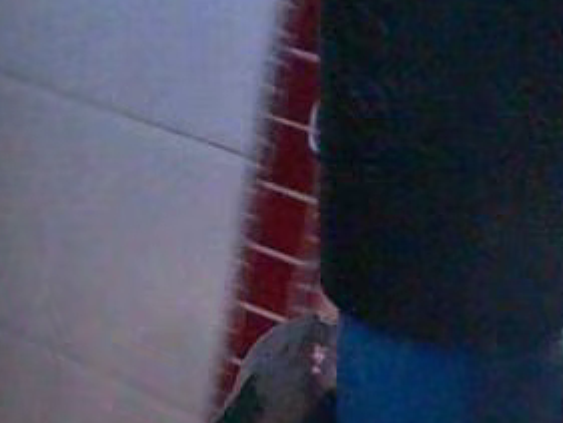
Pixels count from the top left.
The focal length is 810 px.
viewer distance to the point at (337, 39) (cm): 6.1
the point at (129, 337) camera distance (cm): 72.2
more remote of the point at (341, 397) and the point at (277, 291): point at (277, 291)
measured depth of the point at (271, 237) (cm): 62.6
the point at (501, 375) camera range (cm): 6.1
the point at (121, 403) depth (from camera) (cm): 74.3
